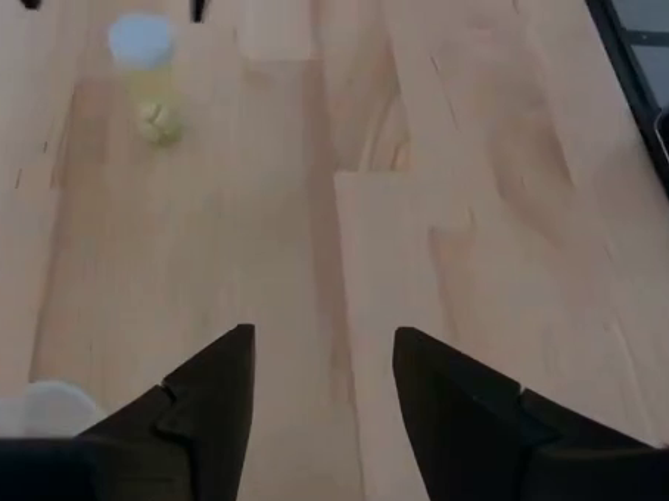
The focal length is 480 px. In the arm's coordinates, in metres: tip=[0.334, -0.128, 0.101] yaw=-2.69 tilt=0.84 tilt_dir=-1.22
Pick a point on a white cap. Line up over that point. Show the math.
White cap: at (142, 34)
Going straight down, the gripper lands at: (287, 429)
Gap right in the image: about -0.067 m
Gap up in the image: about 0.146 m
Image right, in the arm's axes = (cos(yaw), sin(yaw)) = (cos(-2.69), sin(-2.69)) = (-0.900, -0.436)
Image up, in the arm's axes = (-sin(yaw), cos(yaw)) = (0.436, -0.900)
Move = gap right * image right + gap up * image up = -0.067 * (-0.900, -0.436) + 0.146 * (0.436, -0.900) = (0.124, -0.102) m
Goal = tip + move = (0.334, -0.128) + (0.124, -0.102) = (0.458, -0.230) m
Distance to move = sqrt(0.124^2 + (-0.102)^2) = 0.161 m
Lined up already (within 0.02 m)? 0.161 >= 0.02, so no
